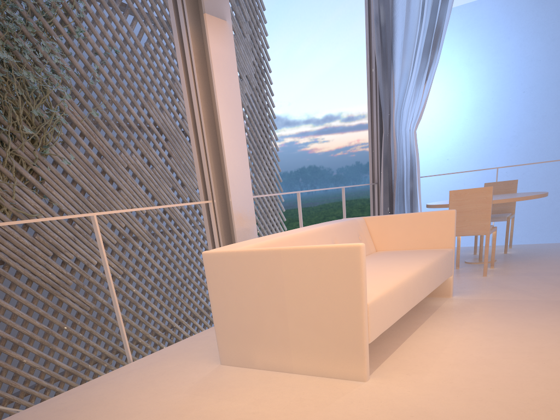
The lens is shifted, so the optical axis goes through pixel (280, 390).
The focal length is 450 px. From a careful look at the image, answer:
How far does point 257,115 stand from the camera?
488 centimetres

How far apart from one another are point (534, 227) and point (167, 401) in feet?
29.2

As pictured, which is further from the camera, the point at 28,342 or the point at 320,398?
the point at 28,342

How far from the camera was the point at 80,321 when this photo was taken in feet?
9.97

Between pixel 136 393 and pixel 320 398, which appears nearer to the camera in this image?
pixel 320 398

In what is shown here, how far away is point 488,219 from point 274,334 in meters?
1.46

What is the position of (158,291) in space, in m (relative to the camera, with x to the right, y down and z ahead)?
(-1.01, -0.82, 3.72)

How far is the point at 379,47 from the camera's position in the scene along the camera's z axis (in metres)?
2.72

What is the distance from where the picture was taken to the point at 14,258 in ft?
8.53

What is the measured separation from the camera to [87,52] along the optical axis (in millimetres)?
2929

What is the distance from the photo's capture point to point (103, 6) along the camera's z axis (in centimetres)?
302

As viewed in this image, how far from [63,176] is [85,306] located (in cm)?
81

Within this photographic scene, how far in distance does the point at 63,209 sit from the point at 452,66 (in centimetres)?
793

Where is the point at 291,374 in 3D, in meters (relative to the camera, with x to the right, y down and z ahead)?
(0.03, -0.05, 1.29)

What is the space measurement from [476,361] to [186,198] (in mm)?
3402

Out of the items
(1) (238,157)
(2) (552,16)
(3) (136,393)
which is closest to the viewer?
(3) (136,393)

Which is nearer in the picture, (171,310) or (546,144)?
(171,310)

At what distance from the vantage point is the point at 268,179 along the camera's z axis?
519 centimetres

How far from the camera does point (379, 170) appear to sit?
3.19 metres

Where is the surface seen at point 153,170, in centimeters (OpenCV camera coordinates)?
(-100, -173, 354)

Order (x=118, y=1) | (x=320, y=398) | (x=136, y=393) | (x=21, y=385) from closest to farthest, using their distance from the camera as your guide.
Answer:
(x=320, y=398) → (x=136, y=393) → (x=21, y=385) → (x=118, y=1)

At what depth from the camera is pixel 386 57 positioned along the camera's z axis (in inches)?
110

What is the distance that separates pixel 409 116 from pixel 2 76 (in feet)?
8.08
